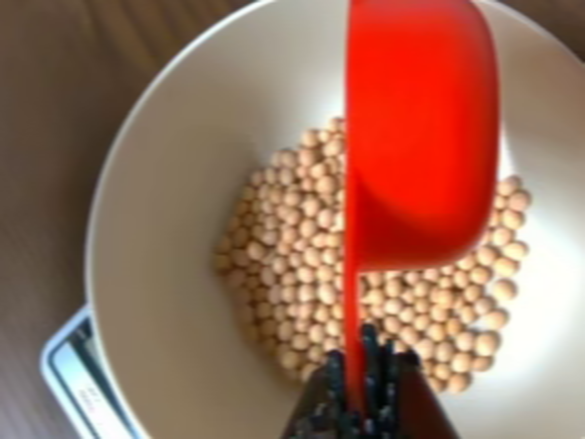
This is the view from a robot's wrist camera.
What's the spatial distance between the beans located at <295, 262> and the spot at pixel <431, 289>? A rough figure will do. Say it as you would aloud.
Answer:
two inches
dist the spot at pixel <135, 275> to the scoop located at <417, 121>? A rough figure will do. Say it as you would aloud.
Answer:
six inches
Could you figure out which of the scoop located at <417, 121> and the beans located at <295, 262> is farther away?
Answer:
the beans
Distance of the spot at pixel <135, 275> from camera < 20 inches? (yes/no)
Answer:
yes
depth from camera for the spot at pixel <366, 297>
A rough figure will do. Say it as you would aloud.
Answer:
nine inches
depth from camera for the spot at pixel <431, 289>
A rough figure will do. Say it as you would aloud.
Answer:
nine inches
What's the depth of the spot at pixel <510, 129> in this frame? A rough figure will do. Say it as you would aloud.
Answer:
nine inches
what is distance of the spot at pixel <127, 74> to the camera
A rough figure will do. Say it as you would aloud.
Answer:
thirteen inches
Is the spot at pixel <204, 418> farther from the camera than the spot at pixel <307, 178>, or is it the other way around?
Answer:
the spot at pixel <307, 178>
